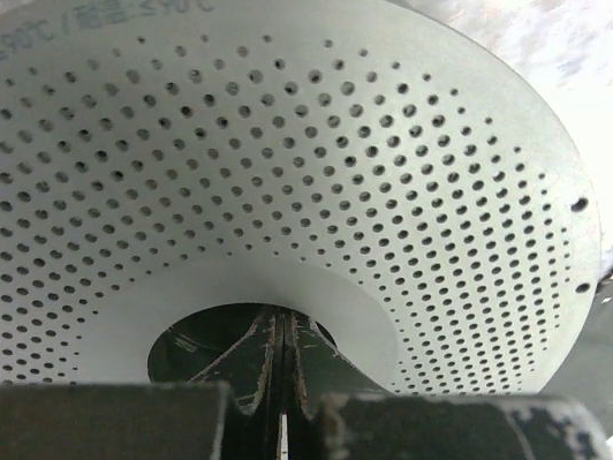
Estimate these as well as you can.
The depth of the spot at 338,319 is 13 centimetres.
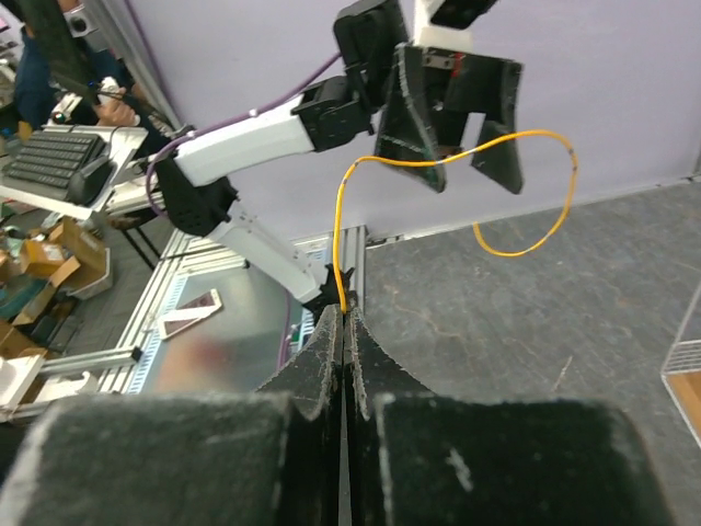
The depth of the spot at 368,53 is 43 centimetres.
